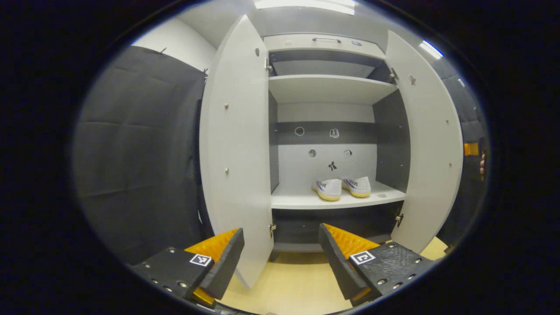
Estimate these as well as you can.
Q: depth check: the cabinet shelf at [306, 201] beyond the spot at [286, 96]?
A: no
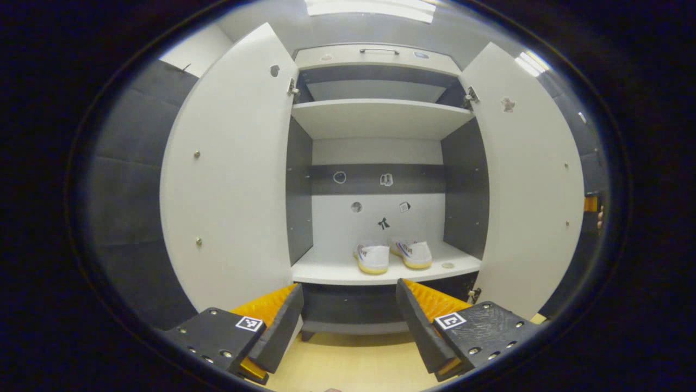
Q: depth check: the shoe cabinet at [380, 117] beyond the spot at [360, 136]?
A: no
